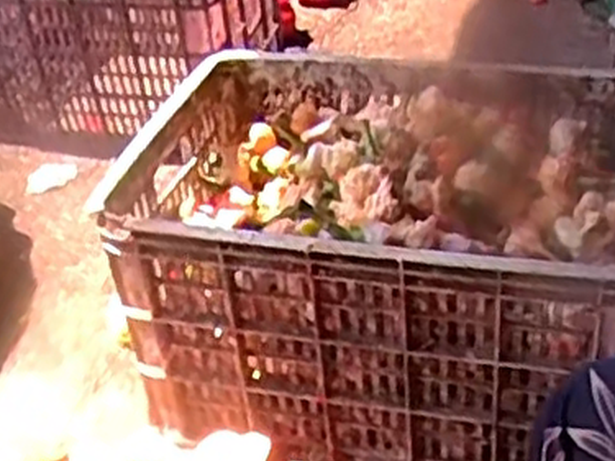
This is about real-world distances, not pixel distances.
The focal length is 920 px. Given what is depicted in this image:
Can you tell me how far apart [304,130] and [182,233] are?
1.001 feet

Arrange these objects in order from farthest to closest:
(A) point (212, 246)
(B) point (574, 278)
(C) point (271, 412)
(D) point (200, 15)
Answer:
(D) point (200, 15), (C) point (271, 412), (A) point (212, 246), (B) point (574, 278)

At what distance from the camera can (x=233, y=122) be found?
1121mm

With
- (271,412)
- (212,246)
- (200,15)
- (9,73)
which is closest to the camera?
(212,246)

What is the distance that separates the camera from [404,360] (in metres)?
0.85

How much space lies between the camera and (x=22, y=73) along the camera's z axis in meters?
1.50

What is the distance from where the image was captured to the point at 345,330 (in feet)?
2.79

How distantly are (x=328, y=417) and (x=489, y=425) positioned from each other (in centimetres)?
16.0

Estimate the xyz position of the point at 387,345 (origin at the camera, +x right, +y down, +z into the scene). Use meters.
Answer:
(0.074, 0.104, 0.843)

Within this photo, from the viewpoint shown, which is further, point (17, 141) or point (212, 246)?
point (17, 141)

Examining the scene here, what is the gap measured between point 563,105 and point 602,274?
13.18 inches

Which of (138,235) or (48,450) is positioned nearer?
(138,235)

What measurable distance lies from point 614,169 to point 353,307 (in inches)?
13.70

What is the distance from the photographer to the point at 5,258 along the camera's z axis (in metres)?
1.27

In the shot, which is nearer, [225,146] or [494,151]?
[494,151]

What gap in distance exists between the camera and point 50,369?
117.7 cm

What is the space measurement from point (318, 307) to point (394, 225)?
102mm

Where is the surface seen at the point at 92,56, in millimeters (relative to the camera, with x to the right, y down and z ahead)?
(-328, -268, 1436)

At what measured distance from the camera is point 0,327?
3.919 ft

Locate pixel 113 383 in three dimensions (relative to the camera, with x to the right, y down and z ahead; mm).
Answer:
(-223, 176, 1107)

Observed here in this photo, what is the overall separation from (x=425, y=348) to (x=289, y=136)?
1.184ft

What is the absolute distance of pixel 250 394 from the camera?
937 millimetres

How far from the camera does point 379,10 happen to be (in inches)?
78.38
